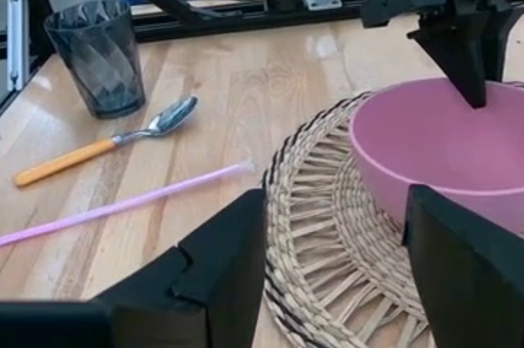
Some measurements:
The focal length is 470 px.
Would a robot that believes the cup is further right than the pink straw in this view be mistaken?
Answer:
yes
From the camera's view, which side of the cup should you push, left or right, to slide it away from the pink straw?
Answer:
right
